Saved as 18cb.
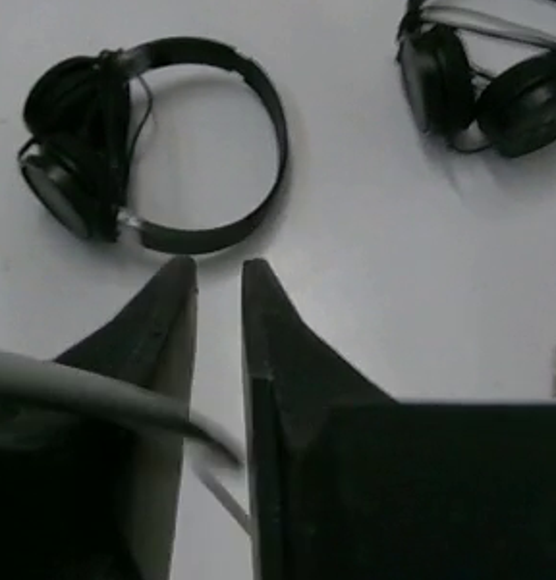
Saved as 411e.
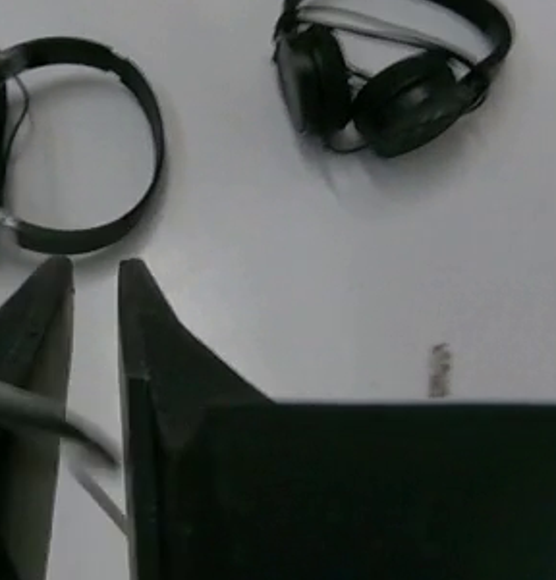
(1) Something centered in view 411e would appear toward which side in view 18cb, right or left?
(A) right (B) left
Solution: (A)
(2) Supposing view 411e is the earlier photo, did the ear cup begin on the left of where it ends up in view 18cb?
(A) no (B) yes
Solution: (B)
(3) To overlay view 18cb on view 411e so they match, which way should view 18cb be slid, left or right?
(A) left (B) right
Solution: (A)
